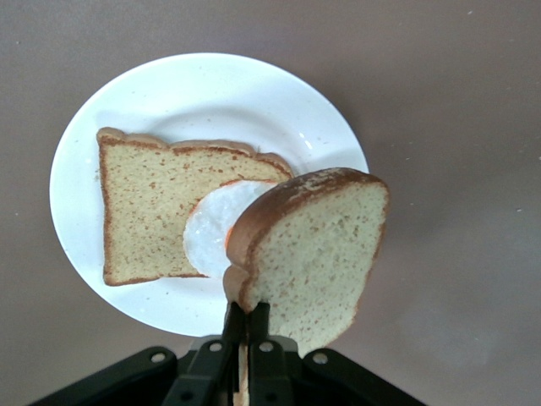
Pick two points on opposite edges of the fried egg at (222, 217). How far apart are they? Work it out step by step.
Actual size: about 7.8 cm
Opposite edges: (194, 268), (244, 180)
Size in the image = sqrt((244 - 194)^2 + (268 - 180)^2) = 101 px
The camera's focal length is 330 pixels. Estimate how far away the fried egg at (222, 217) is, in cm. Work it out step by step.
Distance from the camera = focal length * actual size / size in the image = 330 * 7.8 / 101 = 25.5 cm
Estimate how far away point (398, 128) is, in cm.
25.2
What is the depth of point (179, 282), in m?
0.270
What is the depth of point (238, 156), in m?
0.224
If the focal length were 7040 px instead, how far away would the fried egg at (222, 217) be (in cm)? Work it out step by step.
Distance from the camera = focal length * actual size / size in the image = 7040 * 7.8 / 101 = 543.7 cm
